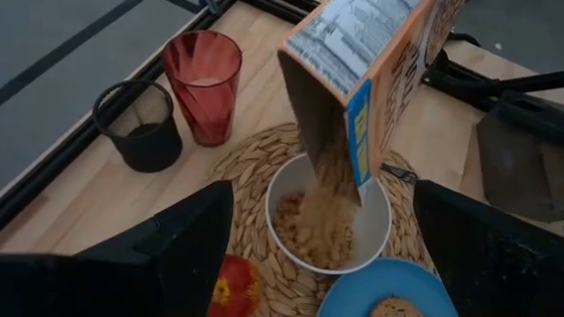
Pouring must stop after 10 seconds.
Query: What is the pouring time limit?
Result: The pouring time limit is 10 seconds.
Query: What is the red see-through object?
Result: It is a drinking cup.
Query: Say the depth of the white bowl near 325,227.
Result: Approx. 14.7in.
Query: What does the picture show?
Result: A box is tipped over a white bowl on a woven mat, pouring brown flakes or crumbs into it, with cups and a plate nearby on a wooden table.
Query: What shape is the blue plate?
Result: The blue plate is round.
